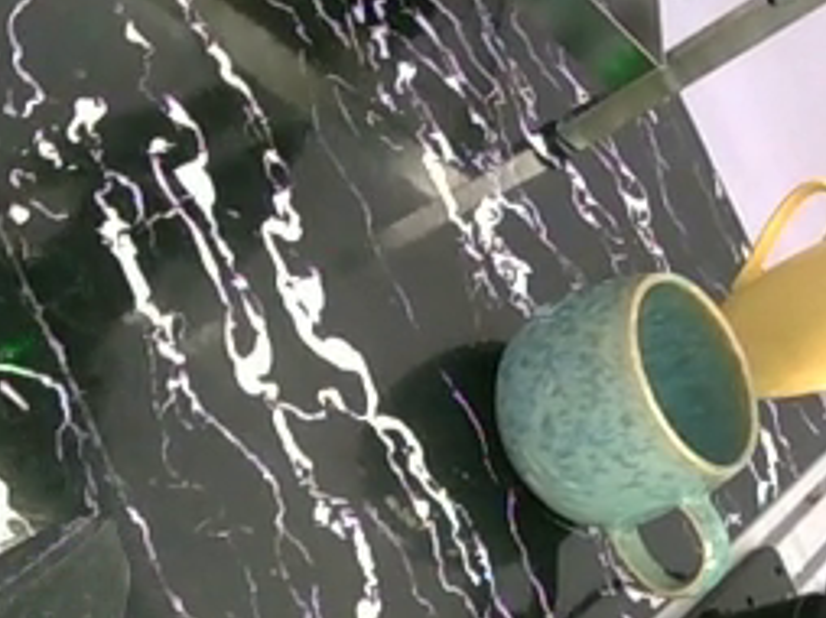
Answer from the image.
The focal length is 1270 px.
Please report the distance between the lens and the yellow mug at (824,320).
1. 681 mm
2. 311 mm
1. 681 mm
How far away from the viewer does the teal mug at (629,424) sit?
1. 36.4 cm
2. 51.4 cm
2. 51.4 cm
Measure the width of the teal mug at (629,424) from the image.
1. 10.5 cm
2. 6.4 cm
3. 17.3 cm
1. 10.5 cm
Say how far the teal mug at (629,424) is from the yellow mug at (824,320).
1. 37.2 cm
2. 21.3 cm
2. 21.3 cm
